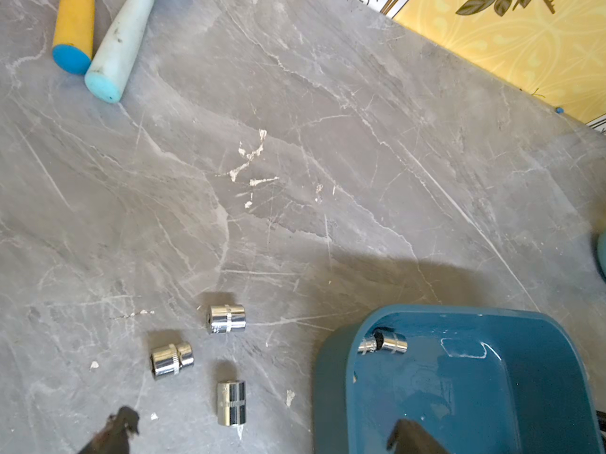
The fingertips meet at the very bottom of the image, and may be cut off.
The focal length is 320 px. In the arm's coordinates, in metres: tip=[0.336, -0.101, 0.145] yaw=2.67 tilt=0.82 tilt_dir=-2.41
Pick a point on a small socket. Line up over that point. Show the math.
Small socket: pixel (172, 357)
Where the gripper would land: (187, 392)
Offset right in the picture ≈ -0.014 m
Offset up in the picture ≈ 0.022 m
Picture right, in the arm's axes = (cos(yaw), sin(yaw)) = (cos(2.67), sin(2.67)) = (-0.891, 0.454)
Picture up, in the arm's axes = (-sin(yaw), cos(yaw)) = (-0.454, -0.891)
Move = offset right × picture right + offset up × picture up = -0.014 × (-0.891, 0.454) + 0.022 × (-0.454, -0.891) = (0.002, -0.026) m
Target = tip + move = (0.336, -0.101) + (0.002, -0.026) = (0.338, -0.127) m
Distance to move = √(0.002² + (-0.026)²) = 0.026 m
Lined up before the move (within 0.02 m)? 0.026 ≥ 0.02, so no
